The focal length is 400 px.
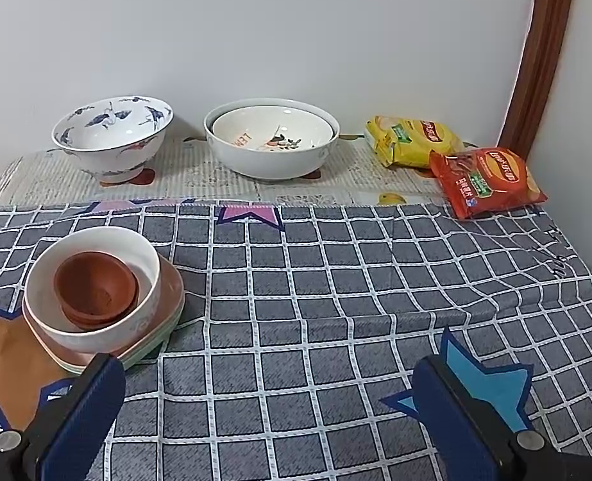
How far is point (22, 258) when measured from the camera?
37.5 cm

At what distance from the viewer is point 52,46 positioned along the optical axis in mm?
489

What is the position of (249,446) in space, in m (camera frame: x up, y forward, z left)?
(-0.158, 0.272, 0.034)

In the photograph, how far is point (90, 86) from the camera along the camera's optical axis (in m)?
0.550

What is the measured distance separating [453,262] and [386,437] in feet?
0.824

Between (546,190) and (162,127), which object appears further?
(546,190)

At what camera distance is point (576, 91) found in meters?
0.579

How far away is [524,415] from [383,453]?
0.497 feet

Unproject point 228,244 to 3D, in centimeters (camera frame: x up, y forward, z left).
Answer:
(-0.5, 44.6, 7.7)

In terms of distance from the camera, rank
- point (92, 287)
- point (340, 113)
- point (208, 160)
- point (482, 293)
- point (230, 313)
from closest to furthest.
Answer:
point (92, 287) → point (230, 313) → point (482, 293) → point (208, 160) → point (340, 113)

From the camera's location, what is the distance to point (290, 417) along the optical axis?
11.71 inches

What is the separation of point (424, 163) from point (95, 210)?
49.9 cm

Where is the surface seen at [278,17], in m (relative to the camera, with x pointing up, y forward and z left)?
(0.353, 0.555, 0.022)

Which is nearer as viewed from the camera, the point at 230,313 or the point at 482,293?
the point at 230,313

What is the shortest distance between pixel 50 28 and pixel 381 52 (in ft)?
1.815

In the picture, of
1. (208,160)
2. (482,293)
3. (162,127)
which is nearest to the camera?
(482,293)

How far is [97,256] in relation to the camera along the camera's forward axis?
0.319 meters

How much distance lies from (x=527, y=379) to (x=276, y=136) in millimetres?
505

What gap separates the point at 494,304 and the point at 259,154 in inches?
13.05

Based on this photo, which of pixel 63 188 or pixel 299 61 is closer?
pixel 63 188

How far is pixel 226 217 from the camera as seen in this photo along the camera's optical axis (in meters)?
0.471

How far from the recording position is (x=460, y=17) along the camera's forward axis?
1.961 ft

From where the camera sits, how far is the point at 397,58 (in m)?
0.634
